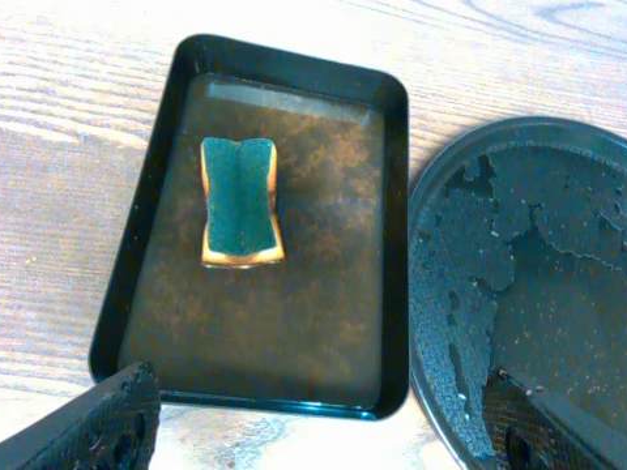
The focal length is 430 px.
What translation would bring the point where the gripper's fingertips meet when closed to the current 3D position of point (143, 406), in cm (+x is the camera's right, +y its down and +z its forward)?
(-3.8, 0.3, -0.3)

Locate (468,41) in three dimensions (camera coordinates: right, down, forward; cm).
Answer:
(16.5, -20.6, 44.5)

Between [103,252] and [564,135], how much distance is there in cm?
41.6

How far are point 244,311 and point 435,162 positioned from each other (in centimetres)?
19.7

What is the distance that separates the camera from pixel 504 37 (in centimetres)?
45.9

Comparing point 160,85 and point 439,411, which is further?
point 160,85

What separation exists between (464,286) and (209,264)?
0.20 meters

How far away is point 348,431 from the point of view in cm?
27.9

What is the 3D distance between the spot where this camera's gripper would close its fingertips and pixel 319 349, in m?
0.20

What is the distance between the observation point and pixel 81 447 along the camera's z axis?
0.07 metres

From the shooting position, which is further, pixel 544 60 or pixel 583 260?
pixel 544 60

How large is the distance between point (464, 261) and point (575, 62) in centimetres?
30.4

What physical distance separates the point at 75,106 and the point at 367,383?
0.30 metres

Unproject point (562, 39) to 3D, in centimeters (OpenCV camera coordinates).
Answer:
(28.6, -22.4, 47.7)

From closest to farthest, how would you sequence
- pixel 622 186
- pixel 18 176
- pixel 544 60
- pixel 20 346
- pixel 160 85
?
pixel 20 346
pixel 18 176
pixel 160 85
pixel 622 186
pixel 544 60

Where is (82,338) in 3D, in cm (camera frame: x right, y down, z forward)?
(-14.7, 6.6, 27.2)

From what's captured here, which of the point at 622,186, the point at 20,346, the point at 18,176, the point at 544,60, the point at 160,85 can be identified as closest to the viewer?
the point at 20,346

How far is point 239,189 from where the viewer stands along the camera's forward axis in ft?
0.97

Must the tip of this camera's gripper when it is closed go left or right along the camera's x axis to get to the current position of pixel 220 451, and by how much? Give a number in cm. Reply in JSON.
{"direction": "left", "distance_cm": 5.8}

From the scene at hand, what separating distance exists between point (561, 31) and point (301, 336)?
1.524 feet

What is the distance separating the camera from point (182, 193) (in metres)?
0.32

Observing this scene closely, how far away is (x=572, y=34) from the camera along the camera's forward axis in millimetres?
485

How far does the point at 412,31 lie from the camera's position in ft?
1.43

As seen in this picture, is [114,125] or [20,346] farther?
[114,125]

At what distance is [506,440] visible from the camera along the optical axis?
8.5 cm

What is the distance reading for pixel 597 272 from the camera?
0.36 metres

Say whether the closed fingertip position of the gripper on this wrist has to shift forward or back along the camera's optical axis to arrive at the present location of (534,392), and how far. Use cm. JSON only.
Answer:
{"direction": "back", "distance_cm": 1.8}
